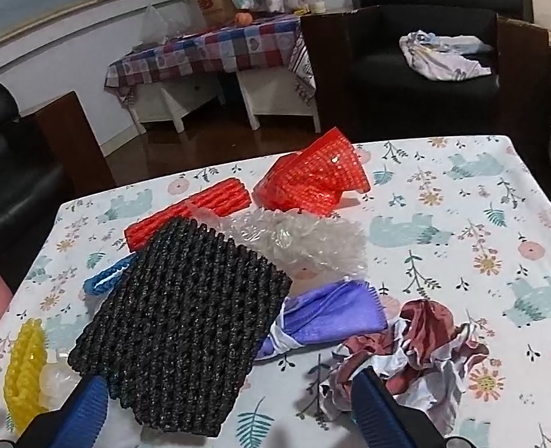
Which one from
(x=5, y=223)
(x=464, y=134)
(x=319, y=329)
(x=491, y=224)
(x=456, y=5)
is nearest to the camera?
(x=319, y=329)

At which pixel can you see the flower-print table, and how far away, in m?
[532,410], 0.135 m

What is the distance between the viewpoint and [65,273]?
11.90 inches

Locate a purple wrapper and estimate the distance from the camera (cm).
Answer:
[324, 315], 19.2 cm

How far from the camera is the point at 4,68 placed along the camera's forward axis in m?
1.370

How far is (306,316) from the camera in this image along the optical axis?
0.605 ft

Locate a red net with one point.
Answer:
(167, 218)

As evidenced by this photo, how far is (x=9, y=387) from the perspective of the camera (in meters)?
0.124

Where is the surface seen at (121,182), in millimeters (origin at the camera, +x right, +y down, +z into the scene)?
(-734, -218, 1659)

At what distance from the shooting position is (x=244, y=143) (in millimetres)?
1685

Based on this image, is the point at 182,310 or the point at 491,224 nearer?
the point at 182,310

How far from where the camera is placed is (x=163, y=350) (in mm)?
151

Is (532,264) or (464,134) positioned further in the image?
(464,134)

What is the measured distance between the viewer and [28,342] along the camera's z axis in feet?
0.482

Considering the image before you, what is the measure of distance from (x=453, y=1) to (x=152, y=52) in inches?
58.36

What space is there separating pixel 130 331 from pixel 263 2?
1.877 metres

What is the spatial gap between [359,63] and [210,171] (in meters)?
1.101

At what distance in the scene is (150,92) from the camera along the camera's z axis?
6.373 ft

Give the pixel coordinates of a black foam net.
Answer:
(181,333)

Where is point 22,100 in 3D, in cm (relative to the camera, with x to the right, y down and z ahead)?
(-127.1, -70.3, 150.5)

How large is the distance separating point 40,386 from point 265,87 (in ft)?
5.366
